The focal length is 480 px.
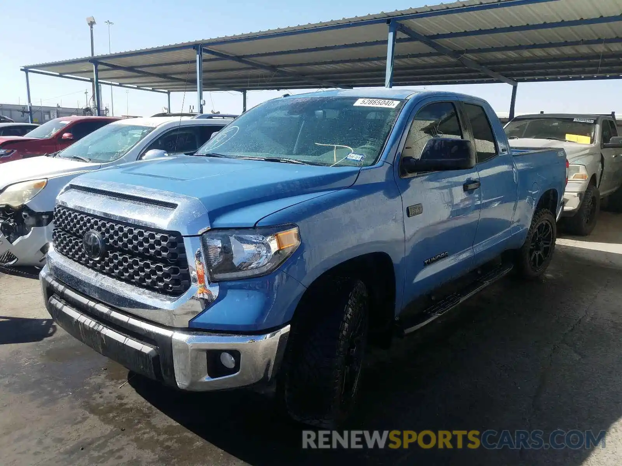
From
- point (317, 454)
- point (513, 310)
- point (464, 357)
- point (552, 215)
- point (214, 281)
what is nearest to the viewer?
point (214, 281)

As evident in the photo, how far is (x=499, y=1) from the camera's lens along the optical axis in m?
8.29

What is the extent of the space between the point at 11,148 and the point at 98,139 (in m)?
3.82

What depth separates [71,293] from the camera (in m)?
2.58

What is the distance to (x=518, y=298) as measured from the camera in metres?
4.93

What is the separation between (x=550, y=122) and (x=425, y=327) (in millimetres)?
6236

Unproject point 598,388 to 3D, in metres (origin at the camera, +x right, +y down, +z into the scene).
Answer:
(1.91, 1.04, 3.20)

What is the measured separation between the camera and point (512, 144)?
795 centimetres

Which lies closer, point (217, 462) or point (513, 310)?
point (217, 462)

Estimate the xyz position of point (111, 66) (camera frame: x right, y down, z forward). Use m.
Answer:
(-7.54, -6.29, 18.12)

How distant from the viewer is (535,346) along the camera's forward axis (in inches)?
150

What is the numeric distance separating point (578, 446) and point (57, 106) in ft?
151

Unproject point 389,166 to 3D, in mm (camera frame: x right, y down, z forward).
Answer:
(468, -396, 2865)

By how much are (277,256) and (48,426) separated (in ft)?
5.47

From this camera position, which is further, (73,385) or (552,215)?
(552,215)

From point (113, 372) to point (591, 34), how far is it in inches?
460

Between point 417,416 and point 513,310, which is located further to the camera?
point 513,310

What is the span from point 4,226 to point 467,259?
413cm

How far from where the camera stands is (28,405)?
281cm

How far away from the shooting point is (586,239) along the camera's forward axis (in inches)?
308

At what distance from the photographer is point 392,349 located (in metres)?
3.73

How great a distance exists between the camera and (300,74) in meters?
17.6

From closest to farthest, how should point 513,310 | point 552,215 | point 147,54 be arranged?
point 513,310 < point 552,215 < point 147,54
